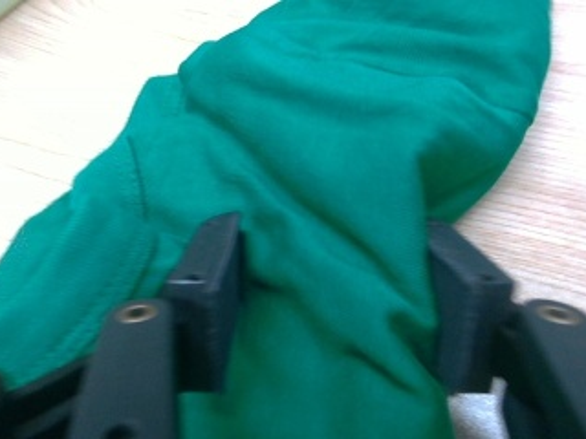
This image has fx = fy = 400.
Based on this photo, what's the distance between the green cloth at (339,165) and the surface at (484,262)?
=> 4.0 cm or so.
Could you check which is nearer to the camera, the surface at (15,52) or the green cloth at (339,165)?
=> The green cloth at (339,165) is nearer the lens.
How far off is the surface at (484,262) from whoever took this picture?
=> It's about 7.6 cm away.
